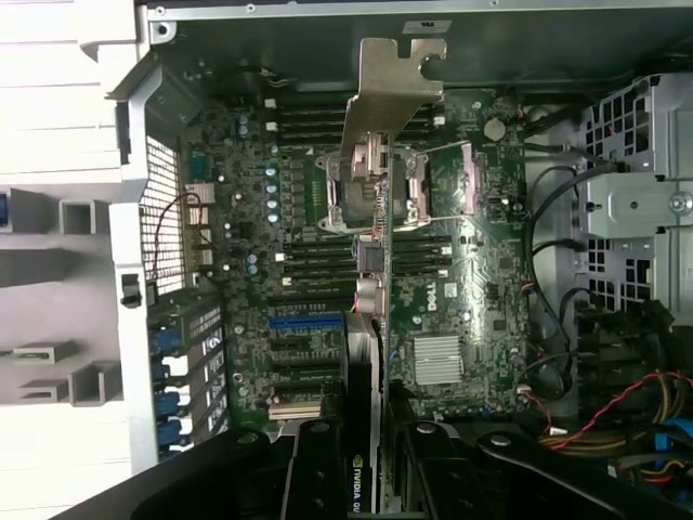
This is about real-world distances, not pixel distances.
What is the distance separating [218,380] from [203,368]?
1.91 inches

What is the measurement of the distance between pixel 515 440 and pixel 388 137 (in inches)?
3.81

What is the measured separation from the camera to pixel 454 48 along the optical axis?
306 mm

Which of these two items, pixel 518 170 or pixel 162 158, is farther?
pixel 518 170

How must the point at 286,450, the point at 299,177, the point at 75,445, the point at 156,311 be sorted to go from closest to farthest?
the point at 286,450 < the point at 156,311 < the point at 299,177 < the point at 75,445

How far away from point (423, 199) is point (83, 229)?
0.303 metres

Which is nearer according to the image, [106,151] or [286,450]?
[286,450]

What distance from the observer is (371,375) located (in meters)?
0.137

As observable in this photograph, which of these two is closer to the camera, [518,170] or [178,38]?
[178,38]

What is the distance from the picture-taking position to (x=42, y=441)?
0.410m

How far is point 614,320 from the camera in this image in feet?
1.039

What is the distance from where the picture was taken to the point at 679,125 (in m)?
0.318

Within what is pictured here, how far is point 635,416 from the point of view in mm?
328

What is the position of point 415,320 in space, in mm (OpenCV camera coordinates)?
(65, 51, 396)

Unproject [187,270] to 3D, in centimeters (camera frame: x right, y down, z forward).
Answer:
(-13.2, 0.4, 35.5)

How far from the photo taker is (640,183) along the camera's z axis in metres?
0.317

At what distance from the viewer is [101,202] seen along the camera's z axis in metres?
0.372

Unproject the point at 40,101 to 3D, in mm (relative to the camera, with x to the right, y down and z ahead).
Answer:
(-287, -154, 397)

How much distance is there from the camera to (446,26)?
0.268 m

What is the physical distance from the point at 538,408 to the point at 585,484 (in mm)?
359

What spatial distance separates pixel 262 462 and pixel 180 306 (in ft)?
0.760

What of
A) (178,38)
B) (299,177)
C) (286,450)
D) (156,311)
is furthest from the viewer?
(299,177)

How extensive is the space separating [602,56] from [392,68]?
0.317 meters
